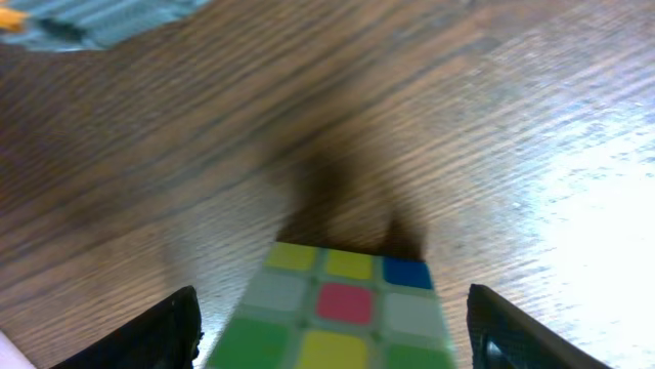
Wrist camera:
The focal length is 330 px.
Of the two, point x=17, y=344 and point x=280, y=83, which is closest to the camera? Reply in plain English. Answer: In the depth comparison of point x=17, y=344 and point x=280, y=83, the closer one is point x=280, y=83.
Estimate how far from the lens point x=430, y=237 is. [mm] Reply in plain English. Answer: In this image, the depth of point x=430, y=237 is roughly 112 millimeters.
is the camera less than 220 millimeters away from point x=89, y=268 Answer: yes
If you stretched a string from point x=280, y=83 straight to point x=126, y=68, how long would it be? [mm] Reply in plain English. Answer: The distance from point x=280, y=83 to point x=126, y=68 is 52 millimeters.
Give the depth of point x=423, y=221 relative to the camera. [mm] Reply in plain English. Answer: Point x=423, y=221 has a depth from the camera of 111 millimeters.
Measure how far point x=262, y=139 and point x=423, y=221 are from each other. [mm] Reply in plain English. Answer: Point x=262, y=139 and point x=423, y=221 sit about 60 millimeters from each other.
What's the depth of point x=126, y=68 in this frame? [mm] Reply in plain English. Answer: The depth of point x=126, y=68 is 108 millimeters.
